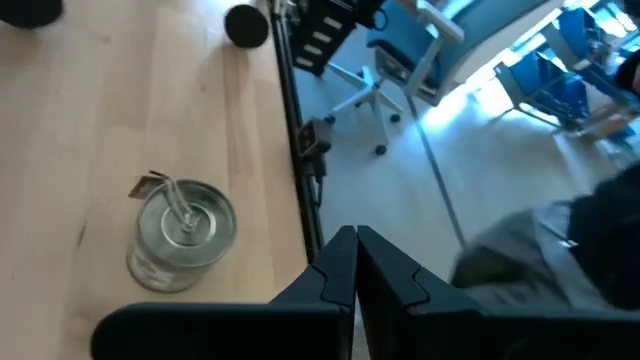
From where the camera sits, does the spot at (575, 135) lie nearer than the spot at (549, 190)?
No
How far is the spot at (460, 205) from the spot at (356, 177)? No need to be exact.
0.9 m
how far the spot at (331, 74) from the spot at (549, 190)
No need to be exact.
2.8 m
